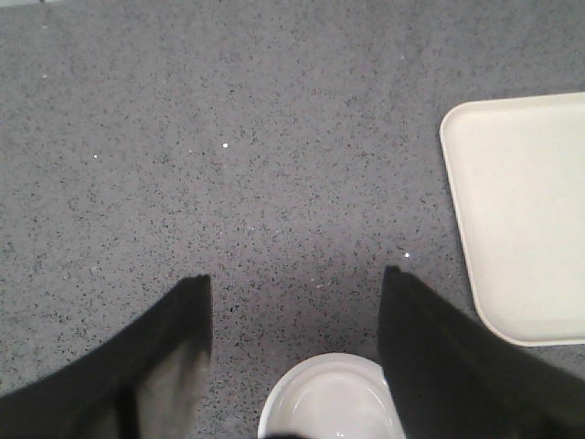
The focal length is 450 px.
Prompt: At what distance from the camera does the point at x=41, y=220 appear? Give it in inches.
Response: roughly 16.9 inches

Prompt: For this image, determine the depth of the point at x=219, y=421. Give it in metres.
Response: roughly 0.343 metres

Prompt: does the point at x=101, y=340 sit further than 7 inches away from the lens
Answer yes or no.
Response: yes

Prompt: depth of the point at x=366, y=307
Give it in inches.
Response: roughly 14.4 inches

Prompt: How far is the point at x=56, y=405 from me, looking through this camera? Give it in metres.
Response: roughly 0.063 metres

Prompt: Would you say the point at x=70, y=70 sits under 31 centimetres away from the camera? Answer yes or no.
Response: no

